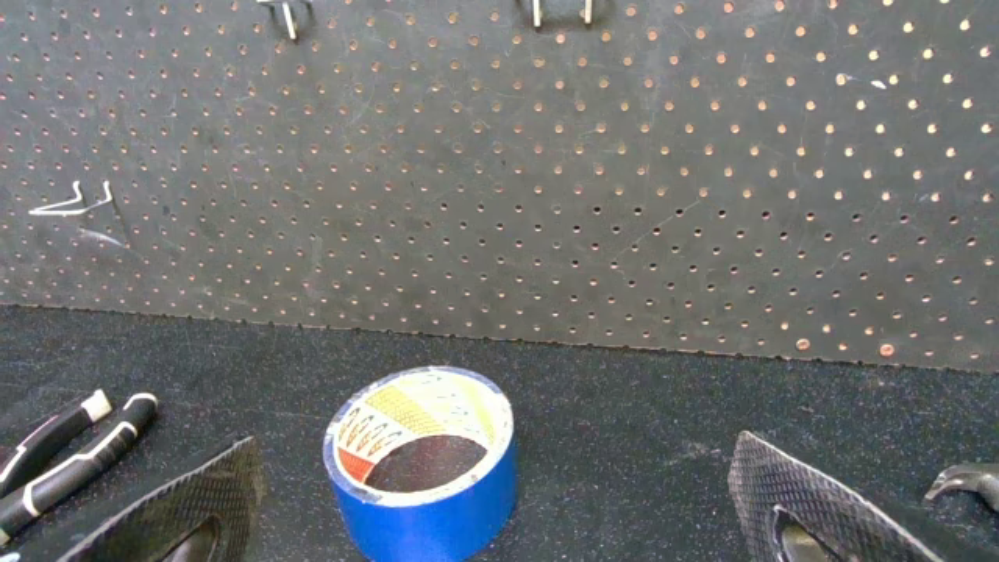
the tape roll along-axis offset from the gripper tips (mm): 148
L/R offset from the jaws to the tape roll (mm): left 50
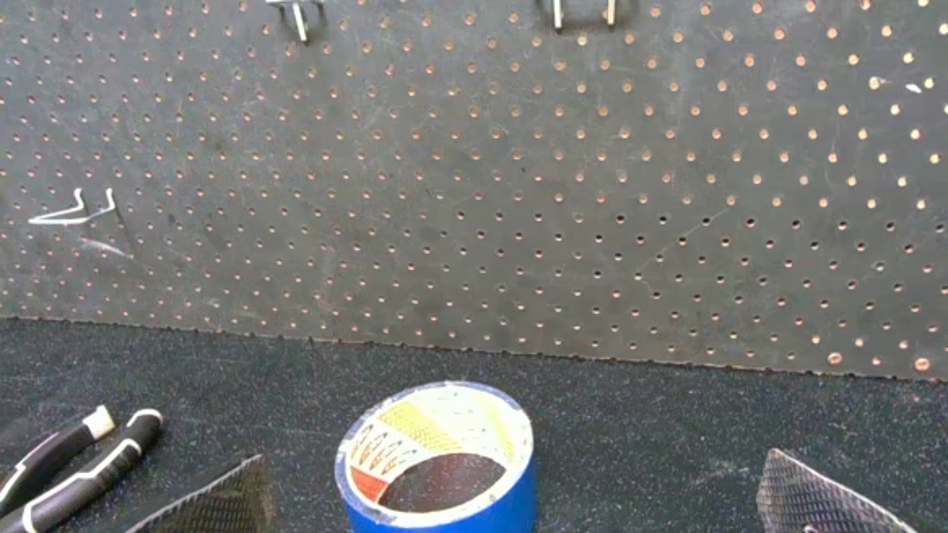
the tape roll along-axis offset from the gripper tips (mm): 148
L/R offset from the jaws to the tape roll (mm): left 50
